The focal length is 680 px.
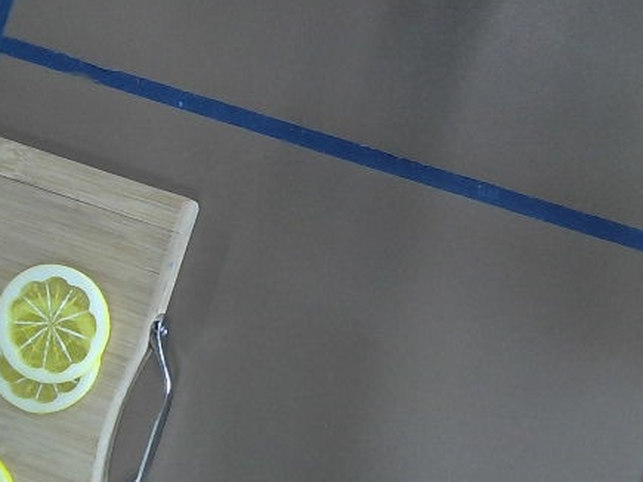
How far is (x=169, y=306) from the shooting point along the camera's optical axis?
361 millimetres

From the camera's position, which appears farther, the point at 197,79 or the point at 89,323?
the point at 197,79

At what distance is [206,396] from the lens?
1.172 ft

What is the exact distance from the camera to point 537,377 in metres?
0.342

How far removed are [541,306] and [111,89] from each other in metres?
0.253

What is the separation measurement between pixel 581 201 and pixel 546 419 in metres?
0.111

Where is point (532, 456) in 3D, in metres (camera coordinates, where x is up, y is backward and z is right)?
(-0.108, -0.341, 0.106)

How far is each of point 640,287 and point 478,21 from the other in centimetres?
15.8

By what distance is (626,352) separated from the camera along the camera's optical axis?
33.9 centimetres

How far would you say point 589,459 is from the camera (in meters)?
0.338

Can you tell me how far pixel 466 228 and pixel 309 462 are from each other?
0.145 metres

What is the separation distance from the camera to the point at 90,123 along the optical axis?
370 mm

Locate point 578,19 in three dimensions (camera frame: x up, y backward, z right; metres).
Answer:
(0.112, -0.349, 0.131)

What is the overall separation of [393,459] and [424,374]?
0.151 feet

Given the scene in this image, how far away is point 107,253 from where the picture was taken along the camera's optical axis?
350 millimetres

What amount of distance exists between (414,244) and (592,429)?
128 millimetres

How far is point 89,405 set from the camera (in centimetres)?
34.7

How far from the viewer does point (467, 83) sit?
35.3 cm

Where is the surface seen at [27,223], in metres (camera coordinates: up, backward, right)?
(0.009, -0.355, -0.152)
